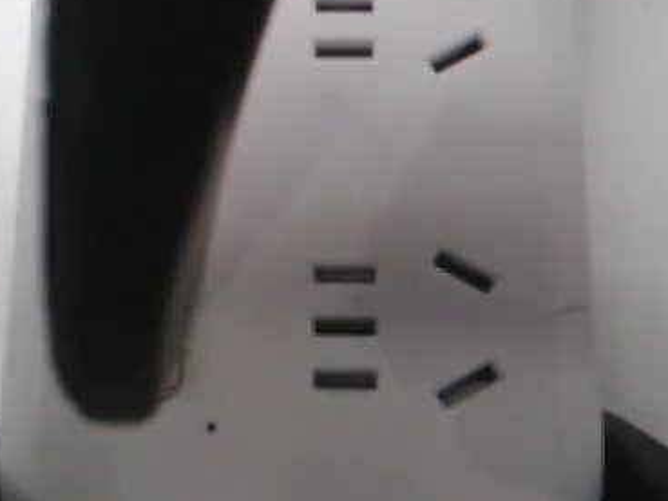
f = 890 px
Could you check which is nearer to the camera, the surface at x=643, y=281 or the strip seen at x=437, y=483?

The strip seen at x=437, y=483.

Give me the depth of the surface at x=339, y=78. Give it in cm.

11.4 centimetres.

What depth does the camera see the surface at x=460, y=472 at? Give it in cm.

10.1 centimetres.

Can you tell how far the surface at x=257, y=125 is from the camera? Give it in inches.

4.4 inches.

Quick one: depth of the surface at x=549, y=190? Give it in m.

0.111 metres.

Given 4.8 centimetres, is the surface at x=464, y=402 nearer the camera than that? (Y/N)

N.

